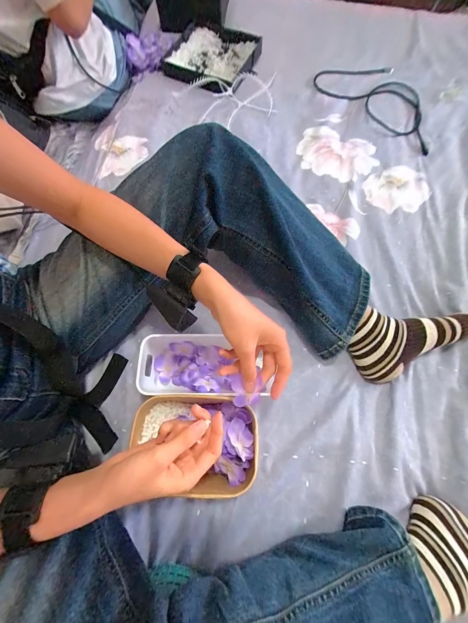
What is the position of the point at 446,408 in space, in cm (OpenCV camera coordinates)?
(34.0, 15.6, 40.9)

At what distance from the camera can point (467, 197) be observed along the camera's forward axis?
525 mm

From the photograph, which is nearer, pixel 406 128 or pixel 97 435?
pixel 97 435

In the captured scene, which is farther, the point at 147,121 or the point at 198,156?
the point at 147,121

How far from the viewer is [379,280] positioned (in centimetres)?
49.4

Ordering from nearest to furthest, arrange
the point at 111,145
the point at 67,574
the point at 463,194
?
the point at 67,574, the point at 463,194, the point at 111,145

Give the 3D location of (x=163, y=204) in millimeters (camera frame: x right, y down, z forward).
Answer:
(-97, -146, 348)

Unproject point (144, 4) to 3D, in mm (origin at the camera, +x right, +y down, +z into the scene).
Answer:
(-243, -838, 695)

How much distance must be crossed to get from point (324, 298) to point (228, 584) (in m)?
0.356

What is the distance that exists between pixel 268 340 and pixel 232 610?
9.86 inches

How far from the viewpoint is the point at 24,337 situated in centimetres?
31.5

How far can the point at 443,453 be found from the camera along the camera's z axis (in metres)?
0.390

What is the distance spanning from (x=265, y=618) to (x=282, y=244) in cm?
40.3

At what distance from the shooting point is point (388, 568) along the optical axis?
0.292 m

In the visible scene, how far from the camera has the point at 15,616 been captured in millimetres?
211

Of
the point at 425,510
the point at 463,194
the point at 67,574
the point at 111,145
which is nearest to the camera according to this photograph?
the point at 67,574

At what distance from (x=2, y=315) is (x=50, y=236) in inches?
11.62

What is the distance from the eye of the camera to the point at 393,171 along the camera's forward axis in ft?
1.814

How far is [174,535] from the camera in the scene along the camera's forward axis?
0.364 meters

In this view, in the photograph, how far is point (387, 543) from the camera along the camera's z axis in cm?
30.5

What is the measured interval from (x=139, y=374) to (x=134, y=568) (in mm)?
211

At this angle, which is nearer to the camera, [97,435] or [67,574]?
[67,574]

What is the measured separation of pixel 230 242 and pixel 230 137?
5.27 inches
